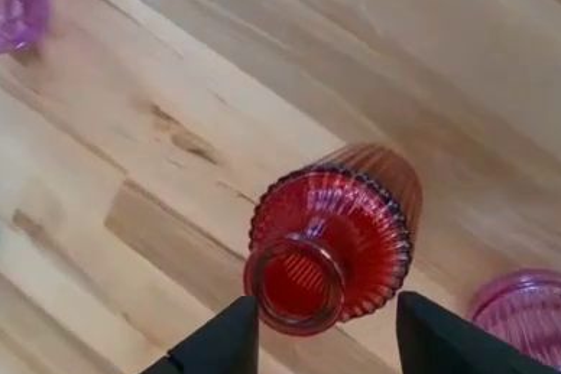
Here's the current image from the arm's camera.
The gripper backs away from the pink vase near (x=534, y=306) by moving to the left.
Relative to the pink vase near (x=534, y=306), the ribbed red vase near (x=339, y=211) is on the left in the image.
The ribbed red vase near (x=339, y=211) is the target; the vertical direction the pink vase near (x=534, y=306) needs to travel in the image is up.
Pushing the pink vase near (x=534, y=306) to the ribbed red vase near (x=339, y=211) moves it, in depth from the camera, closer
